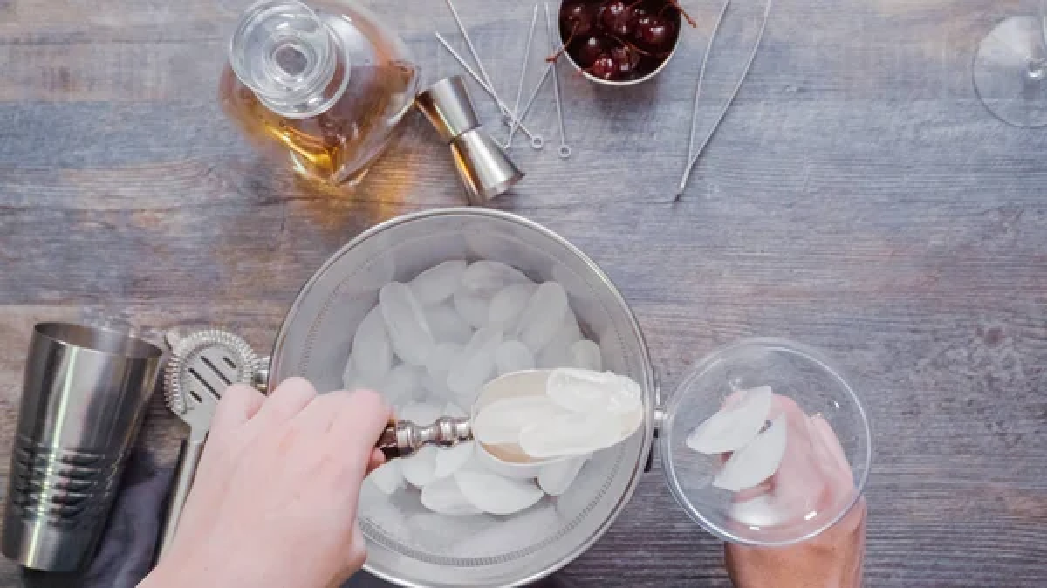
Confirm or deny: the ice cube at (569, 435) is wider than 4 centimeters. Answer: No
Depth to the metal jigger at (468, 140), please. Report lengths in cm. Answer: 96.7 centimeters
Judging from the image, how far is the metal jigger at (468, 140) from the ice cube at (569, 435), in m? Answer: 0.210 meters
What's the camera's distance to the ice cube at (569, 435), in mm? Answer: 859 millimeters
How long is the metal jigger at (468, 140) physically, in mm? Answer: 78 millimeters
